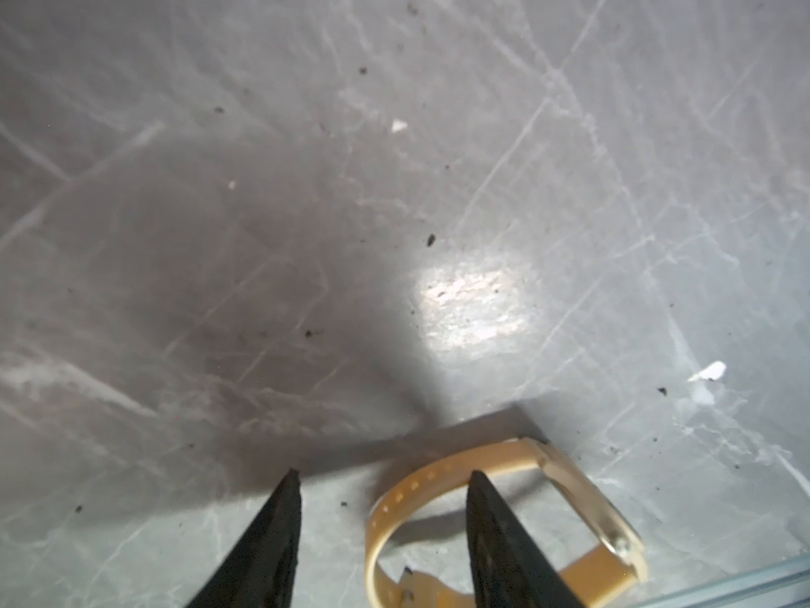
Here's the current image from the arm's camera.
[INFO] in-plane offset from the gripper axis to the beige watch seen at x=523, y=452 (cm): 4.2 to the right, then 0.2 up
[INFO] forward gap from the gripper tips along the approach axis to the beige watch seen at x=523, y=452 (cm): 1.1
